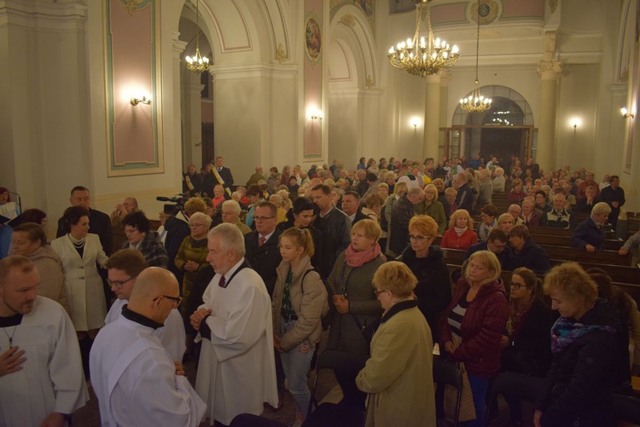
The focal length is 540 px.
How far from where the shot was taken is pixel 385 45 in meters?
21.1

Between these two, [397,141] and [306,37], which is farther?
[397,141]

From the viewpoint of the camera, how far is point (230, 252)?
3.35 m

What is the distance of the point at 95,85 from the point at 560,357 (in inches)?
321

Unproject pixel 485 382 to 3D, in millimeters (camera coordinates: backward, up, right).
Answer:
(-3828, -1196, 1175)

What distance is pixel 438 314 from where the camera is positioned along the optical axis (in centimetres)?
421

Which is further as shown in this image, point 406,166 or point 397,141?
point 397,141

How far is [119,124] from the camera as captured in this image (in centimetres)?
932

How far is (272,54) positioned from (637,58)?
30.8 ft

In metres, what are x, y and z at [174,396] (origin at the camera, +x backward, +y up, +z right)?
(-2.33, -0.79, -0.63)

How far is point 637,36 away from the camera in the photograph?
14.2 metres

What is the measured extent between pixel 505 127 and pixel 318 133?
404 inches

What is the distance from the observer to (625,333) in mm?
3020

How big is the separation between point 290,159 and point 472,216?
6.32 metres

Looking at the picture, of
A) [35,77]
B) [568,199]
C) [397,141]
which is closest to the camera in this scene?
[35,77]

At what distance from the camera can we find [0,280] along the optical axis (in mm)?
2697

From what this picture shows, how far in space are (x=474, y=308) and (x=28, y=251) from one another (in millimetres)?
3200

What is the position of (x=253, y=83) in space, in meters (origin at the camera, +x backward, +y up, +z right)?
(-14.23, 3.44, -1.76)

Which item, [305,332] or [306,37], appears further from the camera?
[306,37]

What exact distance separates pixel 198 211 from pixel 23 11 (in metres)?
5.37

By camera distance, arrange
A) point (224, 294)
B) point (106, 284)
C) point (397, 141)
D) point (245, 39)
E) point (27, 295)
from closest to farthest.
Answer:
1. point (27, 295)
2. point (224, 294)
3. point (106, 284)
4. point (245, 39)
5. point (397, 141)

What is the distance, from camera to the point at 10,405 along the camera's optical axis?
272cm

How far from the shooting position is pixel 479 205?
1149 centimetres
